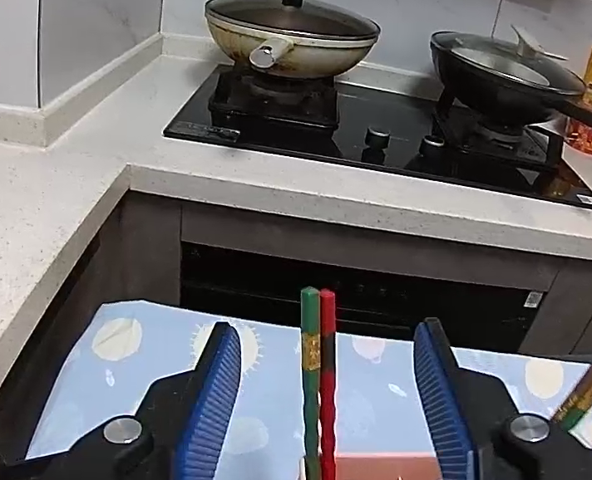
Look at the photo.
(1) dist pixel [407, 173] to pixel [567, 21]?
1) 487 mm
2) 715 mm
3) 332 mm
Solution: 2
(2) camera to pixel [96, 281] distance pls
1) 2318 mm
2) 620 mm
3) 321 mm
4) 1199 mm
Solution: 2
(3) In three-dimensional space, how far apart are pixel [32, 323] and pixel [96, 281]?
1) 41 mm
2) 87 mm
3) 184 mm
4) 389 mm
Solution: 3
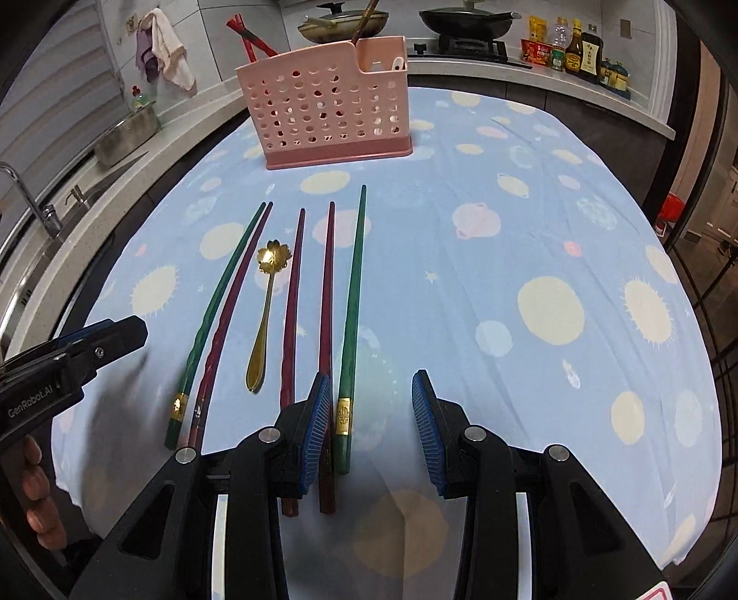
(4) dist pixel [312, 76] to pixel [374, 448]?
1) 322 mm
2) 167 mm
Solution: 1
(5) camera to pixel [509, 204] distance pls
1) 1319 mm
2) 731 mm
3) 405 mm
4) 225 mm
Solution: 4
(6) In three-dimensional space, how far apart are pixel [509, 204] and pixel [166, 232]?
1) 179 mm
2) 85 mm
3) 374 mm
4) 41 mm
Solution: 3
